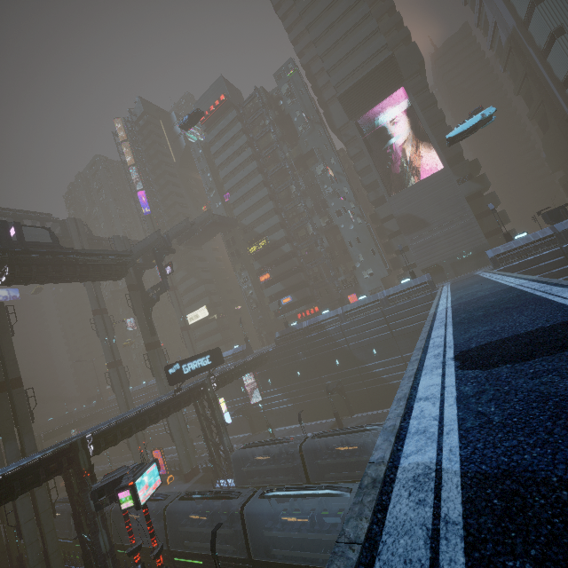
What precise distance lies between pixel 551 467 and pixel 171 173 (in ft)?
276

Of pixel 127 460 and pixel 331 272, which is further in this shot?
pixel 127 460

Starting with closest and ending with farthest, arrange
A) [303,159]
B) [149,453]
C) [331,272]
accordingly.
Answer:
1. [331,272]
2. [303,159]
3. [149,453]

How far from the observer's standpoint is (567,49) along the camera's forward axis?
4012cm

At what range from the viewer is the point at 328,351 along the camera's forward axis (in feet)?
131

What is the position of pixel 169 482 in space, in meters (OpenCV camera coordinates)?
(-15.86, 27.37, 39.19)

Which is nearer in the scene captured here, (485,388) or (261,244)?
(485,388)

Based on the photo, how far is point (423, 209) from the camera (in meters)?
42.8

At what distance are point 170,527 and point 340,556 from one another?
26.4 m

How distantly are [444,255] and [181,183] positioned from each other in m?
64.8

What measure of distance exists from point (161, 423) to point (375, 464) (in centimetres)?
6812

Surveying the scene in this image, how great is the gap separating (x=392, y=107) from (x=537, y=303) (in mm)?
64072

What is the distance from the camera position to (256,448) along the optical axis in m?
40.1

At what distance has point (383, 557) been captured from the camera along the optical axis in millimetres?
2406

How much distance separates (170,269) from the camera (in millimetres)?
39094

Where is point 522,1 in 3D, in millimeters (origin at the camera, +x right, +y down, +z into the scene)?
(36657, -43483, 43688)

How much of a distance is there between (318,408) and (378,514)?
4183cm

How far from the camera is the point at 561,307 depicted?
7371 mm

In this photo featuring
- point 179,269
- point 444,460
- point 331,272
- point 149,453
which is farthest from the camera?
point 179,269

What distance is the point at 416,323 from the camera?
3400 centimetres

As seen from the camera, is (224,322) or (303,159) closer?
(303,159)

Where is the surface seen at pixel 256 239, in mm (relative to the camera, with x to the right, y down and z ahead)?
(-5605, -8985, 56938)

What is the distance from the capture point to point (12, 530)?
30984 millimetres
